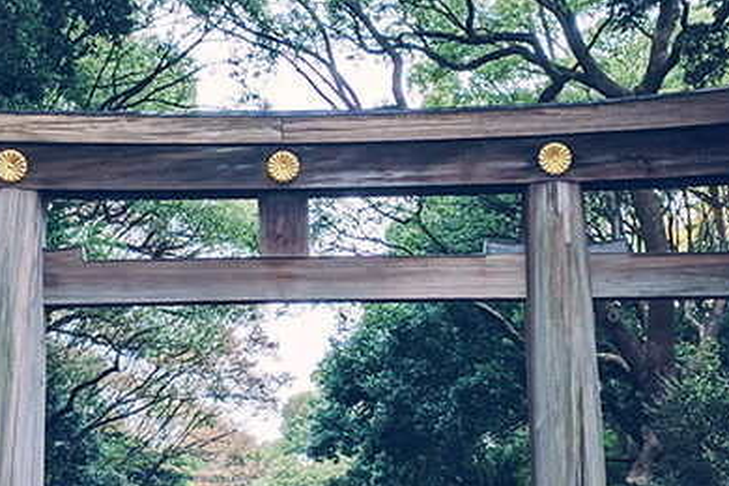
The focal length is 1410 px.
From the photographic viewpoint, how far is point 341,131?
49.1 ft

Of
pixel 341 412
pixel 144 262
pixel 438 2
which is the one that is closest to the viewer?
pixel 144 262

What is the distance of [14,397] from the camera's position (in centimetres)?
1402

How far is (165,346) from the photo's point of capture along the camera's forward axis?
31.7 metres

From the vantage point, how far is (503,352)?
27291 millimetres

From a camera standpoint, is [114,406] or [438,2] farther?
[114,406]

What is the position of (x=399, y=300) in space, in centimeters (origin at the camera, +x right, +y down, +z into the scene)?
(36, 61, 1504)

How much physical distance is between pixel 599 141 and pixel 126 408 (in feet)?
78.5

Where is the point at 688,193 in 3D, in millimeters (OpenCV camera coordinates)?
(6487, -970, 28859)

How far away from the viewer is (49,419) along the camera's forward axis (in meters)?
29.8

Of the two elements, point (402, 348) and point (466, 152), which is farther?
point (402, 348)

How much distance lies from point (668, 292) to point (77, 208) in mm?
15555

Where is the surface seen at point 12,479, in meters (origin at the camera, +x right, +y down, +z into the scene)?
(-3.50, 2.34, 13.77)

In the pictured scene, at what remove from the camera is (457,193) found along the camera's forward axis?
50.8 feet

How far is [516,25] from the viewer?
25843 millimetres

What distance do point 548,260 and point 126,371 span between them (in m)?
20.5

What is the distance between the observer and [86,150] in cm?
1493

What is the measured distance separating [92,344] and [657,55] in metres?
14.6

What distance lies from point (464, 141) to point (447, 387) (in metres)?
13.1

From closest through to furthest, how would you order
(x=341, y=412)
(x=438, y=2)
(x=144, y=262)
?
(x=144, y=262) < (x=438, y=2) < (x=341, y=412)

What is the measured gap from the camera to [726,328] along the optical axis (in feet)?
88.6

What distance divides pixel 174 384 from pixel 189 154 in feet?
65.6

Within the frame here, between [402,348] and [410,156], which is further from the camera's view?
[402,348]
